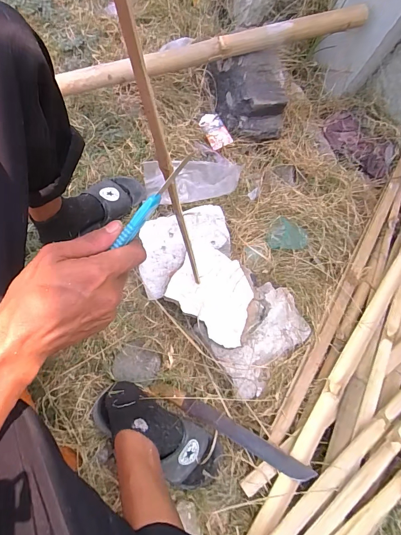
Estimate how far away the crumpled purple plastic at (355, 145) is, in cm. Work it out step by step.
Edge pixels: (325, 120), (390, 168)
Real size ≈ 20.6 cm
Apparent size = √((390 − 325)² + (168 − 120)²) = 81 px
Focal length ≈ 330 px
Distance = focal length × real size / apparent size = 330 × 20.6 / 81 = 83.9 cm
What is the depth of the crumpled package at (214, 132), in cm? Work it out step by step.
Edge pixels: (205, 114), (224, 147)
Real size ≈ 9.4 cm
Apparent size = √((224 − 205)² + (147 − 114)²) = 38 px
Distance = focal length × real size / apparent size = 330 × 9.4 / 38 = 81.6 cm
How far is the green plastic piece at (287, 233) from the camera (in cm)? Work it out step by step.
Edge pixels: (266, 236), (308, 236)
Real size ≈ 9.3 cm
Apparent size = 308 − 266 = 42 px
Distance = focal length × real size / apparent size = 330 × 9.3 / 42 = 73.1 cm
